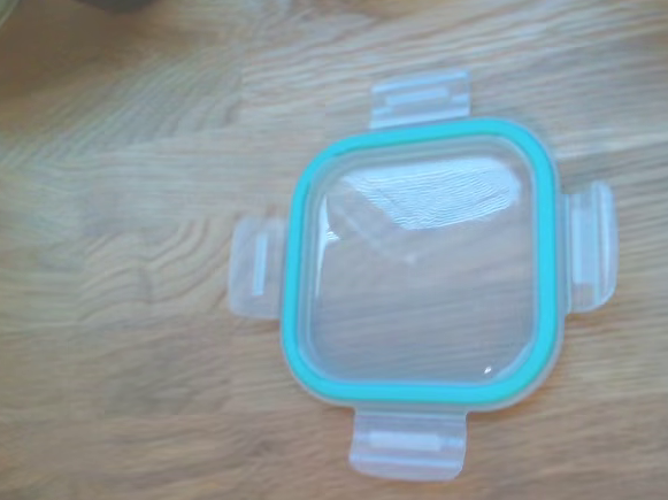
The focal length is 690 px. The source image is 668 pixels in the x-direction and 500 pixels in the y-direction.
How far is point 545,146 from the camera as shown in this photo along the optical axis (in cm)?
31.1

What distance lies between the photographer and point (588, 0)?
0.322 metres

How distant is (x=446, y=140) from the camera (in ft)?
1.082

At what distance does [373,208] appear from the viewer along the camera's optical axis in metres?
0.335

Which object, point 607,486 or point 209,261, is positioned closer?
point 607,486

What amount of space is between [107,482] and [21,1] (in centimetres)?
32.8

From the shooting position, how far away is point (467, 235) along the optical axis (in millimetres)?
314

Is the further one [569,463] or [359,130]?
[359,130]

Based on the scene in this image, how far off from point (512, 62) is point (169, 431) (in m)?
0.246

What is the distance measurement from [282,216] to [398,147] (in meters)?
0.069

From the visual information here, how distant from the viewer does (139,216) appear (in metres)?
0.391

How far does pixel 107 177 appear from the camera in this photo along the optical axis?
1.336 feet

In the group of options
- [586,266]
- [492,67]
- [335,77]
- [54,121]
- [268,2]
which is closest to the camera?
[586,266]

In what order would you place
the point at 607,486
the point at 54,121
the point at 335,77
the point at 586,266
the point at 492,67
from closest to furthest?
1. the point at 607,486
2. the point at 586,266
3. the point at 492,67
4. the point at 335,77
5. the point at 54,121

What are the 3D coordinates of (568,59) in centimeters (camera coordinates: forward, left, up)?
(31.8, -10.7, 8.7)

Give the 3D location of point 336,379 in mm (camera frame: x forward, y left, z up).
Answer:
(315, -1, -60)

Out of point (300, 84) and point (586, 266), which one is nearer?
point (586, 266)

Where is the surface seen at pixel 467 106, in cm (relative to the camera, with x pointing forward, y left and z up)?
(33.1, -6.4, 6.9)

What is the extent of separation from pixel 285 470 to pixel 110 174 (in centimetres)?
20.3

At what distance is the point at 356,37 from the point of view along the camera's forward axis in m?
0.365

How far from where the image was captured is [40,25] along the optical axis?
0.463m

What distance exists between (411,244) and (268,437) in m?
0.113

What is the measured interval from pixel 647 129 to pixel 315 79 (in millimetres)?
165
